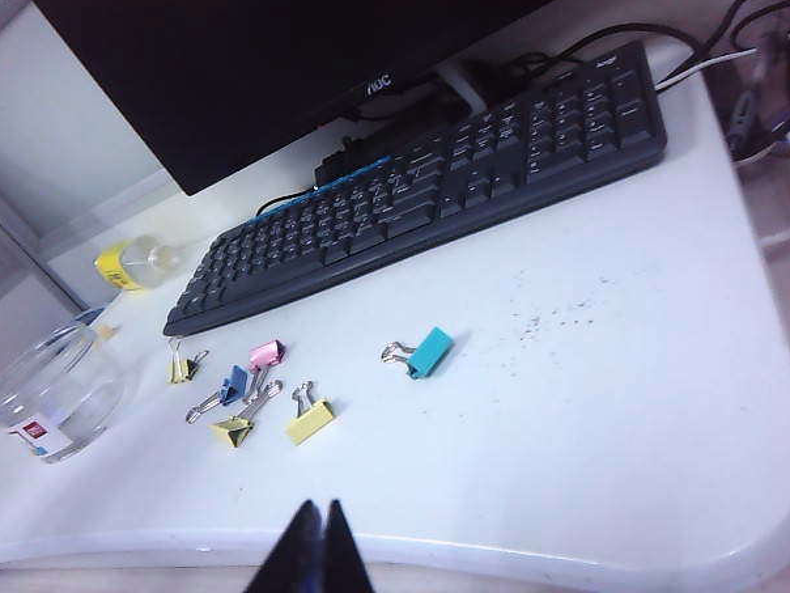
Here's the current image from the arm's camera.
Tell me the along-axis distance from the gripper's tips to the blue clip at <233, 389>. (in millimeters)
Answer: 238 millimeters
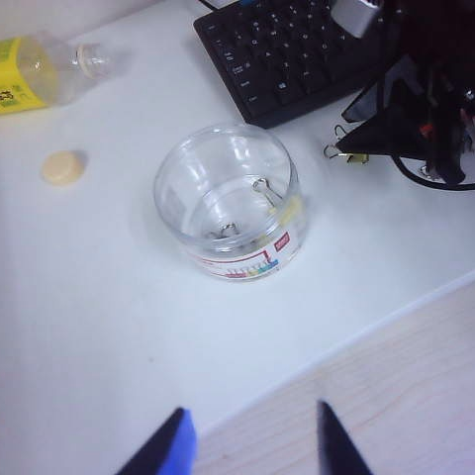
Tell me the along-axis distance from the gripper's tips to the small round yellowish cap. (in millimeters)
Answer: 321 millimeters
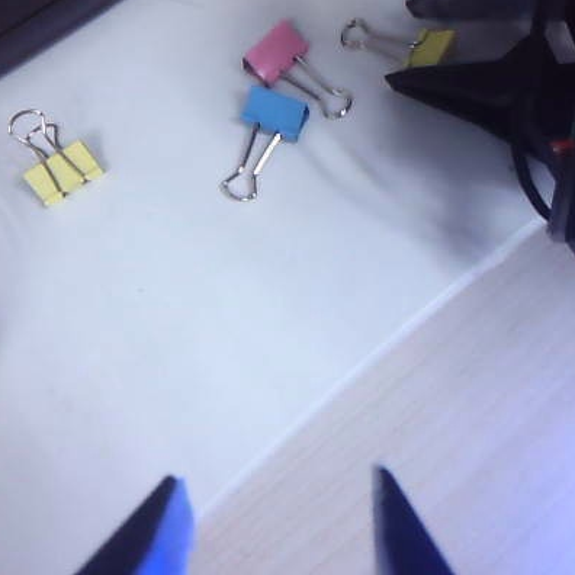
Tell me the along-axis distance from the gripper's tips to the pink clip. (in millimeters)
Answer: 223 millimeters
